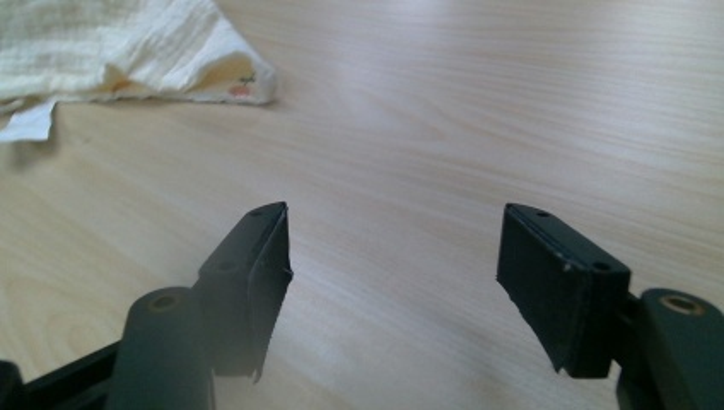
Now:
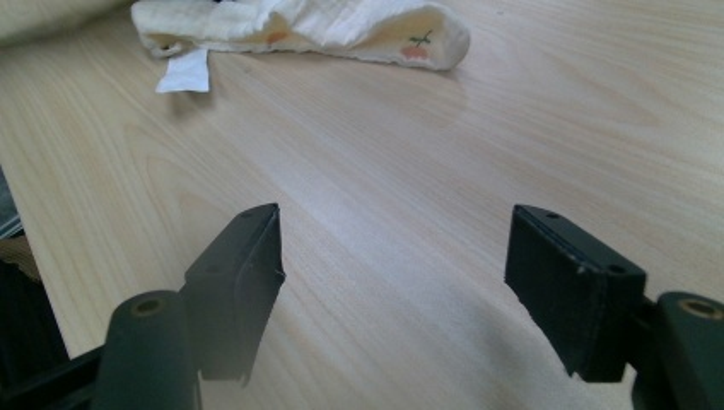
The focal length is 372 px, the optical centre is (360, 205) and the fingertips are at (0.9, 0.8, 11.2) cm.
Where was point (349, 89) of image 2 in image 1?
[185, 129]
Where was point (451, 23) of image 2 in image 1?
[257, 64]
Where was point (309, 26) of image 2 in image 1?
[145, 74]
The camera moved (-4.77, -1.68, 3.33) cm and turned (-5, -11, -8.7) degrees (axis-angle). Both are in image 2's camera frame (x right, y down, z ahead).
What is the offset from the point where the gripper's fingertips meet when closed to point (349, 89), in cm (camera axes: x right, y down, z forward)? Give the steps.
In image 1: (185, 129)
Lens distortion: small
With the camera's turn undone = (185, 129) rotated by (5, 11, 8.7) degrees = (278, 81)
Parallax in x = 278 − 349 = -71 px
Pixels from centre = 278 − 360 = -82 px
Depth = (focal length × move right − pixels from centre × move ahead) / parallax = (372 × (-4.77) − (-82) × 3.33) / (-71) = (-1774.44 − (-273.06)) / (-71) = -1501.38 / (-71) = 21.1 cm
Right of the camera = (x − centre x) × depth / focal length = (349 − 360) × 21.1 / 372 = -0.6 cm
Down from the camera = (y − centre y) × depth / focal length = (89 − 205) × 21.1 / 372 = -6.6 cm
From the fingertips = (right, down, depth) − fingertips = (-0.6, -6.6, 21.1) − (0.9, 0.8, 11.2) = (-1.5, -7.4, 9.9) cm
Would the fingertips close on that exact spot? no
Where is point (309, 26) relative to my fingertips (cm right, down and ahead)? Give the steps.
In image 1: (145, 74)
Lens distortion: small
With the camera's turn undone = (145, 74) rotated by (5, 11, 8.7) degrees = (248, 24)
Parallax in x = 248 − 309 = -61 px
Pixels from centre = 248 − 360 = -112 px
Depth = (focal length × move right − pixels from centre × move ahead) / parallax = (372 × (-4.77) − (-112) × 3.33) / (-61) = (-1774.44 − (-372.96)) / (-61) = -1401.48 / (-61) = 23.0 cm
Right of the camera = (x − centre x) × depth / focal length = (309 − 360) × 23.0 / 372 = -3.2 cm
Down from the camera = (y − centre y) × depth / focal length = (26 − 205) × 23.0 / 372 = -11.1 cm
From the fingertips = (right, down, depth) − fingertips = (-3.2, -11.1, 23.0) − (0.9, 0.8, 11.2) = (-4.1, -11.9, 11.8) cm
Would the fingertips close on that exact spot? no
